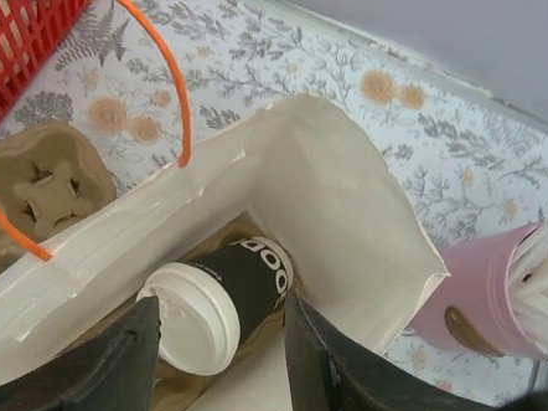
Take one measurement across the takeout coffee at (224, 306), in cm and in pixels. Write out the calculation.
Actual size ≈ 7.0 cm
Endpoints: (205, 255), (239, 344)
Apparent size = √((239 − 205)² + (344 − 255)²) = 95 px
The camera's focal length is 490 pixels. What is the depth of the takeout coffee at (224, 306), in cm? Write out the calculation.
Distance = focal length × actual size ÷ apparent size = 490 × 7.0 ÷ 95 = 36.1 cm
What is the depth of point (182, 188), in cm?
26.0
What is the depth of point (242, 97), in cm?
51.1
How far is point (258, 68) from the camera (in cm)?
51.9
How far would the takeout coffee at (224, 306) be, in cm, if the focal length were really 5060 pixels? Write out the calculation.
Distance = focal length × actual size ÷ apparent size = 5060 × 7.0 ÷ 95 = 372.8 cm
